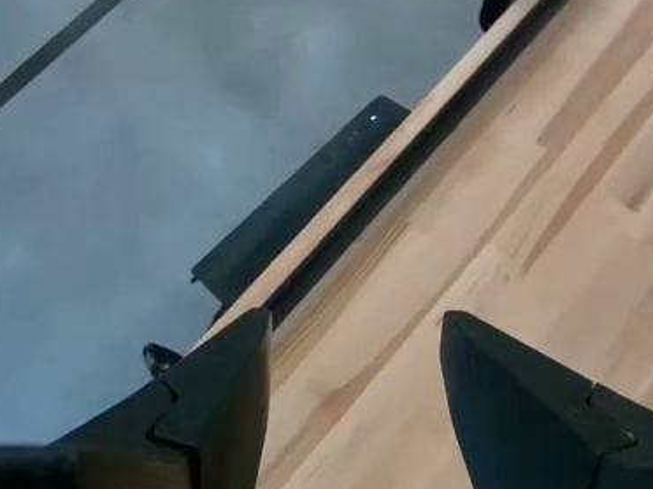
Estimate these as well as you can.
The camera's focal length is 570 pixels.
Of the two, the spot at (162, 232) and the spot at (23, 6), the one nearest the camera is the spot at (162, 232).
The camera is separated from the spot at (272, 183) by 1.5 m.
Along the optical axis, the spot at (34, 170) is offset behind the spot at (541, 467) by 1.5 m.
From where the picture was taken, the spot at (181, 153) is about 1.6 m away.
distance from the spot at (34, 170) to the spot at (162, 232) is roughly 0.4 m
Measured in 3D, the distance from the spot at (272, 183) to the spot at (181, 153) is 0.3 m.
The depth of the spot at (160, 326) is 1.4 m.
